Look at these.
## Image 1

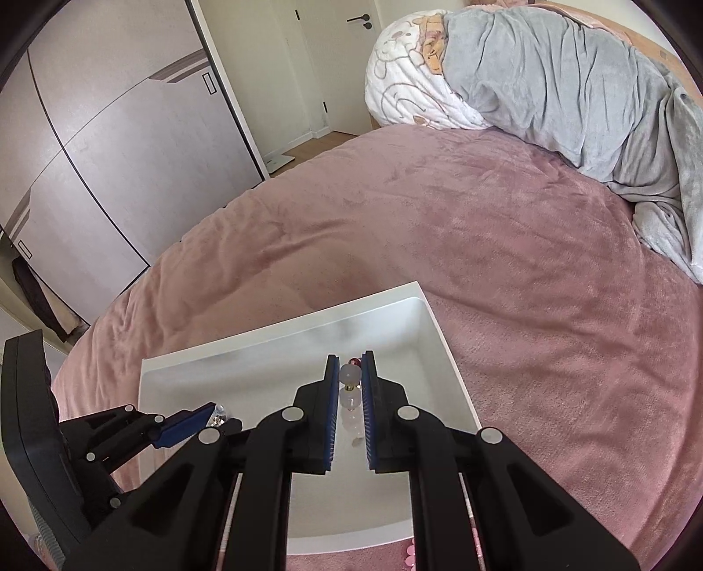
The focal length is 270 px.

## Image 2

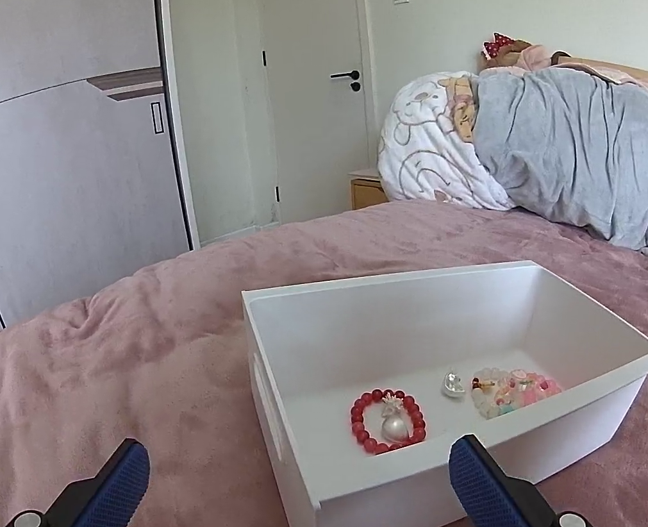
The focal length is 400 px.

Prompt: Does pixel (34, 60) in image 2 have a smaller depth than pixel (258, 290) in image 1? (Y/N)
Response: N

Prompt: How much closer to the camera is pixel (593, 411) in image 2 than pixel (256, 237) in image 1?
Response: 0.226 meters

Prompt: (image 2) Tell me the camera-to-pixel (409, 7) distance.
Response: 1.545 meters

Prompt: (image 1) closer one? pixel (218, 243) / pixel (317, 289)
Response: pixel (317, 289)

